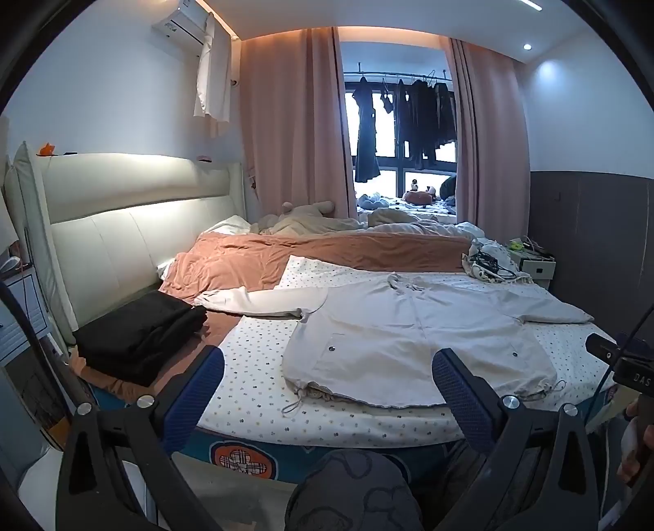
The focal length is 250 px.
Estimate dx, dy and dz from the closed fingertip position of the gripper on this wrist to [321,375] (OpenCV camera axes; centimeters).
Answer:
(-0.7, 15.7, 33.1)

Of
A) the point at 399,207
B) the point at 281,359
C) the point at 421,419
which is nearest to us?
the point at 421,419

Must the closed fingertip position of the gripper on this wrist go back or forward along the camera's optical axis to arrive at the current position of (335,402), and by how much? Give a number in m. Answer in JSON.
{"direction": "forward", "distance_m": 0.272}

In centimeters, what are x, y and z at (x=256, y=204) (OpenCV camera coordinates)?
(-54.8, -58.0, 192.2)

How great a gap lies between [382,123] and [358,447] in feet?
8.904

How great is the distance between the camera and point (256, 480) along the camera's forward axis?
413 mm

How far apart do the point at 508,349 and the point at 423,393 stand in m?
0.287

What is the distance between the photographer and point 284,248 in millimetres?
1171

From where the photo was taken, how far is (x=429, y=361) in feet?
1.555

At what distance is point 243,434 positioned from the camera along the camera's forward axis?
1.147 ft

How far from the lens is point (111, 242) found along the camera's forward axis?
2.148 ft

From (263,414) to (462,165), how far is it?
78.51 inches

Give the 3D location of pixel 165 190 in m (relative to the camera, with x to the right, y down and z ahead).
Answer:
(-0.785, -0.422, 1.006)

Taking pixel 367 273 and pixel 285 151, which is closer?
pixel 367 273

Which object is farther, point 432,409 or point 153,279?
point 153,279

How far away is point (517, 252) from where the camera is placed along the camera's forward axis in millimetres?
1430

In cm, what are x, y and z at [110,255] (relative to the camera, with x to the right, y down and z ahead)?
(-76.0, -7.6, 64.8)

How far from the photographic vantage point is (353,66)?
1840mm

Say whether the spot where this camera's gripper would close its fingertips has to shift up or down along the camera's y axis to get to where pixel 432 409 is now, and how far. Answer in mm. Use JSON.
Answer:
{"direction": "down", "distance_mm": 197}

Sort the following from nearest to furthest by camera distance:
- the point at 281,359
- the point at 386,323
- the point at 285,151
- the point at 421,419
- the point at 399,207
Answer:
the point at 421,419 < the point at 281,359 < the point at 386,323 < the point at 285,151 < the point at 399,207

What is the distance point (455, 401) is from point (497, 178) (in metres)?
2.107

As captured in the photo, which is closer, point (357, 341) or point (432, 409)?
point (432, 409)

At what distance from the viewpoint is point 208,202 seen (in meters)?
1.420

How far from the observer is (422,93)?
1767mm

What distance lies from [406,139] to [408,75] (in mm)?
718

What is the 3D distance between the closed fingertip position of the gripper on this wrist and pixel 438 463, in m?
0.415

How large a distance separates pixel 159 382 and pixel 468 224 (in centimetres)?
176.8
